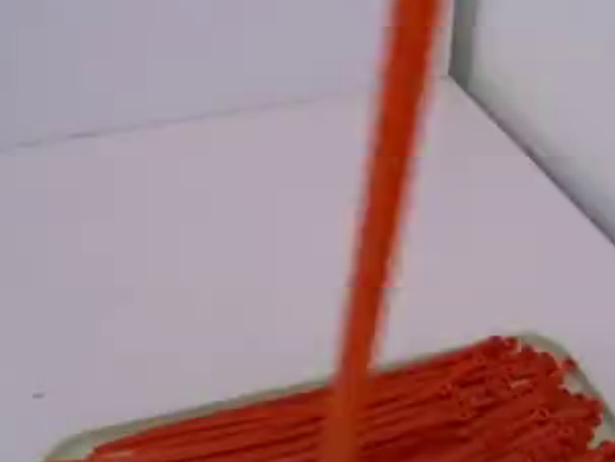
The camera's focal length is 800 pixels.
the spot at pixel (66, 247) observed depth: 71.5 cm.
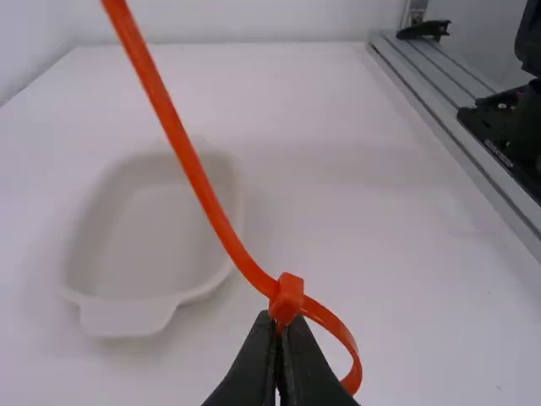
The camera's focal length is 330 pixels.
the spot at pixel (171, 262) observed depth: 29.2 cm.
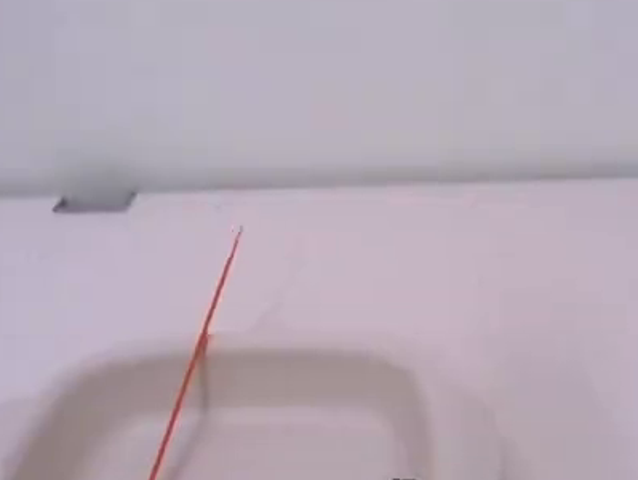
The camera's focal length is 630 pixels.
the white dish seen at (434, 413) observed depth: 27.9 cm.
